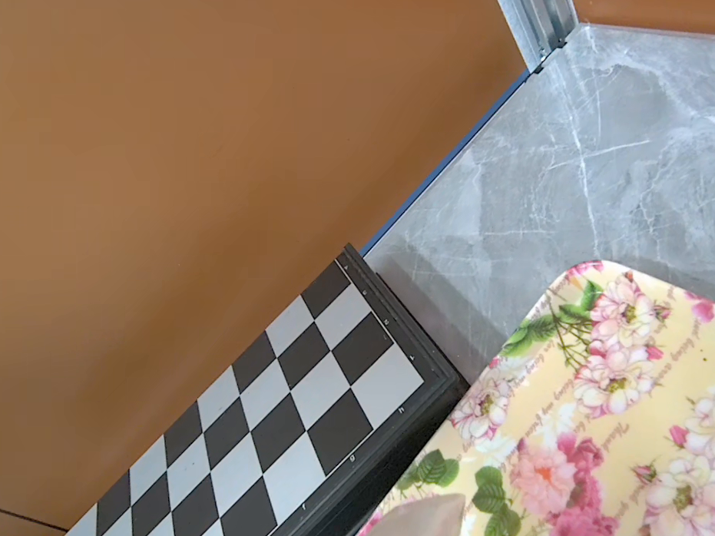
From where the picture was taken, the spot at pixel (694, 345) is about 226 mm away.
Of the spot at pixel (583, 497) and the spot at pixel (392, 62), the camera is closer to the spot at pixel (583, 497).
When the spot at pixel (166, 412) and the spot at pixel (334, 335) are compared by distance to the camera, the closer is the spot at pixel (334, 335).
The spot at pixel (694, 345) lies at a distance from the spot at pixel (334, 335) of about 205 mm.
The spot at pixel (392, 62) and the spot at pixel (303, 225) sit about 151 mm from each other.
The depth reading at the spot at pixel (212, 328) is 476 mm.
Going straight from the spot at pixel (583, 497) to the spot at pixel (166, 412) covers 391 mm.
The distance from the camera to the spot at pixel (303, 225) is 474 mm.
